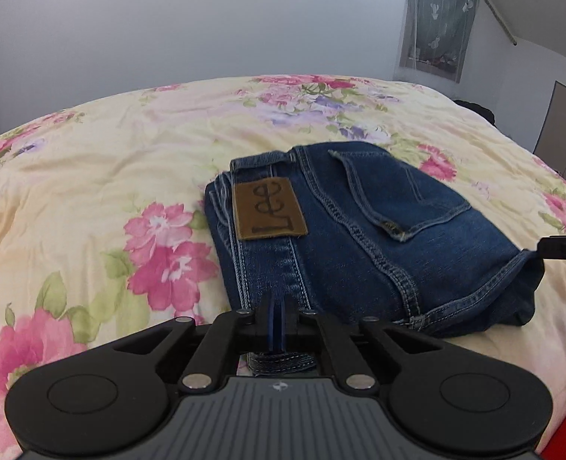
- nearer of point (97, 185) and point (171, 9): point (97, 185)
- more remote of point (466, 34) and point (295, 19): point (466, 34)
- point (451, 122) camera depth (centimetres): 55
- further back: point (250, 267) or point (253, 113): point (253, 113)
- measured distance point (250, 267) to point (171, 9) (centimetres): 179
